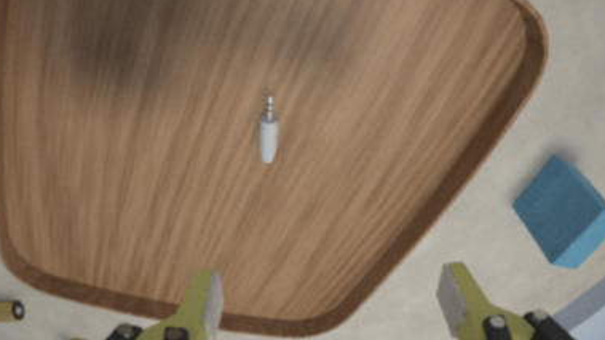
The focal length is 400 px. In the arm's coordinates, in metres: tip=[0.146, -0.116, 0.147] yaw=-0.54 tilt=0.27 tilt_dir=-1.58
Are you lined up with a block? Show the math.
Block: at (565, 214)
Spot straight below the gripper: (291, 120)
Offset right in the picture ≈ 0.195 m
Offset up in the picture ≈ -0.073 m
Picture right, in the arm's axes = (cos(yaw), sin(yaw)) = (cos(-0.54), sin(-0.54)) = (0.858, -0.514)
Picture up, in the arm's axes = (-sin(yaw), cos(yaw)) = (0.514, 0.858)
Move = offset right · picture right + offset up · picture up = 0.195 · (0.858, -0.514) + (-0.073) · (0.514, 0.858) = (0.130, -0.163) m
Target = tip + move = (0.146, -0.116) + (0.130, -0.163) = (0.276, -0.279) m
Distance to move = √(0.130² + (-0.163)²) = 0.208 m
Lined up (within 0.02 m)? 0.208 ≥ 0.02, so no
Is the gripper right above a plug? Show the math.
Plug: at (268, 133)
Spot straight below the gripper: (291, 120)
Offset right in the picture ≈ -0.013 m
Offset up in the picture ≈ -0.001 m
Picture right, in the arm's axes = (cos(yaw), sin(yaw)) = (cos(-0.54), sin(-0.54)) = (0.858, -0.514)
Picture up, in the arm's axes = (-sin(yaw), cos(yaw)) = (0.514, 0.858)
Move = offset right · picture right + offset up · picture up = -0.013 · (0.858, -0.514) + (-0.001) · (0.514, 0.858) = (-0.012, 0.006) m
Target = tip + move = (0.146, -0.116) + (-0.012, 0.006) = (0.134, -0.110) m
Distance to move = √((-0.012)² + 0.006²) = 0.013 m
Lined up (within 0.02 m)? 0.013 < 0.02, so yes
